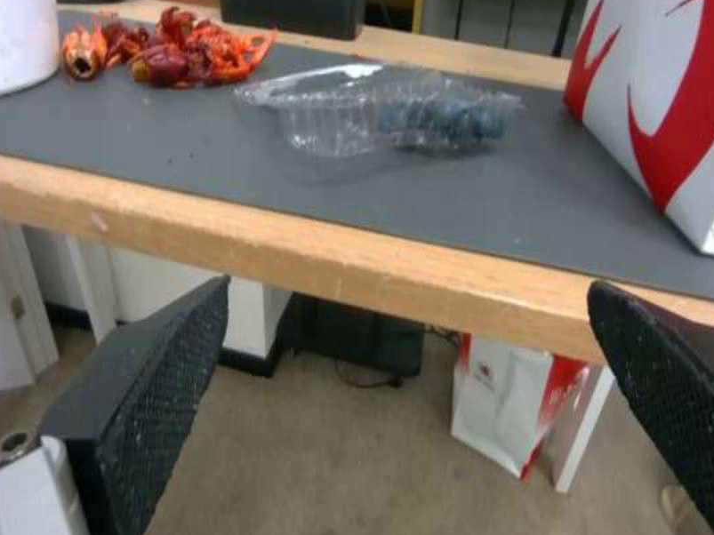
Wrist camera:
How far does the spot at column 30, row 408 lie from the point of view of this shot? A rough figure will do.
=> 1.2 m from the camera.
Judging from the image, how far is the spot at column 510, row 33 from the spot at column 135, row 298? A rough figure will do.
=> 2.5 m or so.
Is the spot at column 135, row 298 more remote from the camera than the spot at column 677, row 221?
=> yes
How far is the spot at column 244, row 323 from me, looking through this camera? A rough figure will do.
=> Around 1.3 m.
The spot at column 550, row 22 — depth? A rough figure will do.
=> 2.6 m, roughly.
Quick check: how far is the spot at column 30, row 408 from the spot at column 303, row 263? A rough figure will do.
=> It comes to 1.3 m.
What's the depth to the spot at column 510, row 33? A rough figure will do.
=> 2.7 m from the camera.
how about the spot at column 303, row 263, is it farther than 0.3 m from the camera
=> no
